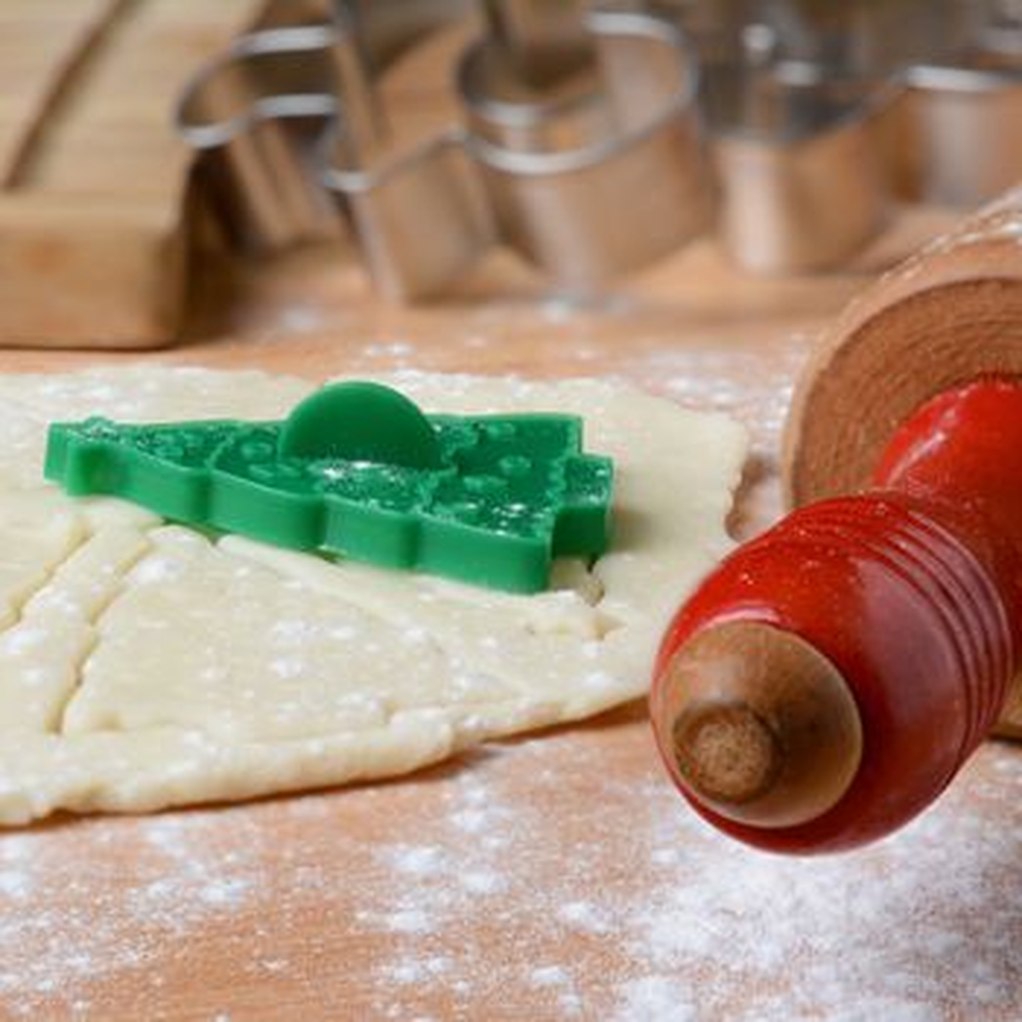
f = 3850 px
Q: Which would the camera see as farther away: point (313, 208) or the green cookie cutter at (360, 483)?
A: point (313, 208)
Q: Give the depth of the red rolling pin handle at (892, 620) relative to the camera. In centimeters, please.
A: 40.3 centimeters
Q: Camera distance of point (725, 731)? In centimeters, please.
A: 39.4 centimeters
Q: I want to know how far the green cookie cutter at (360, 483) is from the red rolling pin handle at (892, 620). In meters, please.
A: 0.134 meters
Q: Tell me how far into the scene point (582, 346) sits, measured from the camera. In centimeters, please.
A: 62.1 centimeters
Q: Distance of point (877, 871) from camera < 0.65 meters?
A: yes
